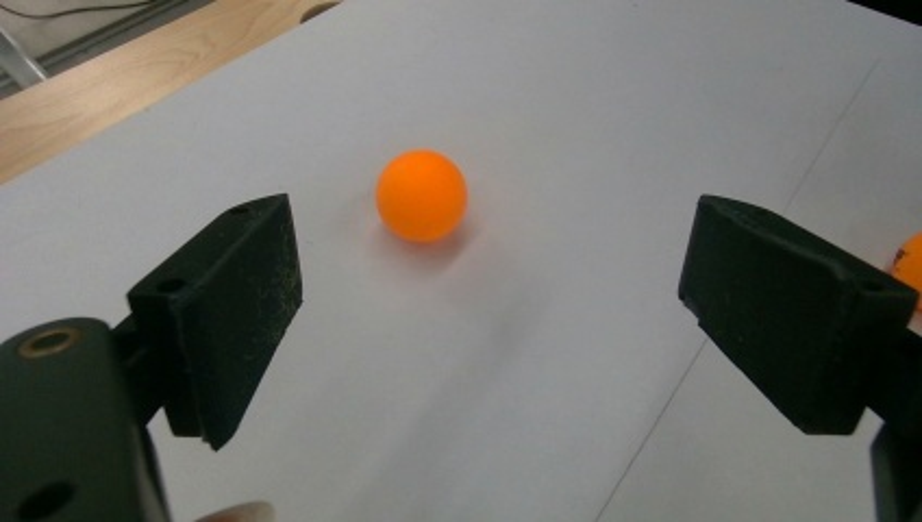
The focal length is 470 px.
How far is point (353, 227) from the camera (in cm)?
22.1
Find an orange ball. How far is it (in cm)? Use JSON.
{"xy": [420, 181], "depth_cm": 19.0}
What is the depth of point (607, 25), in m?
0.32
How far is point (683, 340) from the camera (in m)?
0.20
